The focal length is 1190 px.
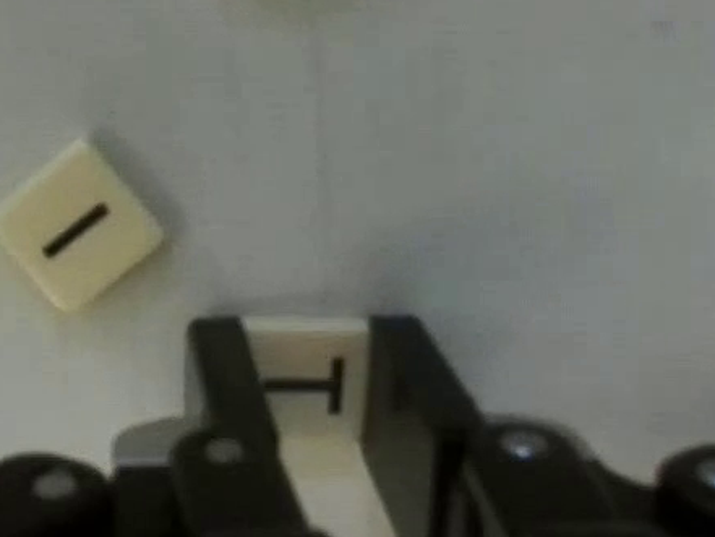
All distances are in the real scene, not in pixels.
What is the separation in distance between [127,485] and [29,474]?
0.014 meters

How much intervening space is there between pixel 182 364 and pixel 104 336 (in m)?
0.012

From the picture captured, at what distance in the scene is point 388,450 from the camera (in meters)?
0.164

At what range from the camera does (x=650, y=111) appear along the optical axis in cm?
16.7

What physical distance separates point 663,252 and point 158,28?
0.075m

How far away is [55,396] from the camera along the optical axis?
0.170 m

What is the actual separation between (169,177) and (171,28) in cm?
2.0

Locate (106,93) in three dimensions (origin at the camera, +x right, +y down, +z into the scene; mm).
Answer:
(-33, -24, 156)

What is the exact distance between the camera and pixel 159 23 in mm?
154

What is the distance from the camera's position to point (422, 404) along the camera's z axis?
0.147 metres

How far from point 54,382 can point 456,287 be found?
5.9 cm

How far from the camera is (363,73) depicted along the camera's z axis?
6.29 inches

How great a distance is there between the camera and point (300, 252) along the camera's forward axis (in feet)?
0.549

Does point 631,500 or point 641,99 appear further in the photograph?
point 641,99

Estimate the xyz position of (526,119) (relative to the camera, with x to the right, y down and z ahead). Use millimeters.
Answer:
(21, -20, 165)

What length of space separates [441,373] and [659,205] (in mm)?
41

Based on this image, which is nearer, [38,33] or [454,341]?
[38,33]

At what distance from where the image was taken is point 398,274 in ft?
0.559

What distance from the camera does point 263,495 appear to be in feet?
0.391

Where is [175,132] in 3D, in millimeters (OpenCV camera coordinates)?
(-24, -18, 159)
